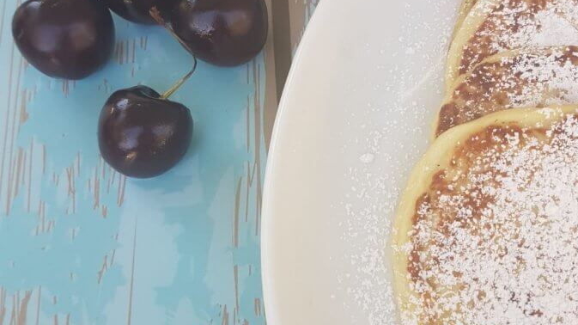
- If I'm looking through this camera, how far away is the dark red cherry at (65, 31)? Say it as you would aloud.
- Twelve inches.
